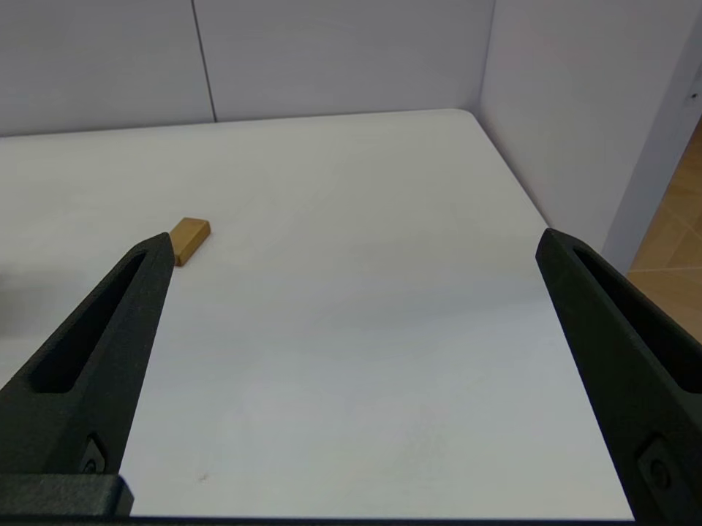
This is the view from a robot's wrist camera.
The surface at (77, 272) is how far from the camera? approx. 420 mm
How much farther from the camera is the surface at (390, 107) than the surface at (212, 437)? approx. 424 mm
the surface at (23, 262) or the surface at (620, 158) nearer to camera the surface at (620, 158)
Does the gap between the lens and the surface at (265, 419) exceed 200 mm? yes
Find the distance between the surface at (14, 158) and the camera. approx. 617 mm
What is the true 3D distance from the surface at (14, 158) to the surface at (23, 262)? approx. 277 mm
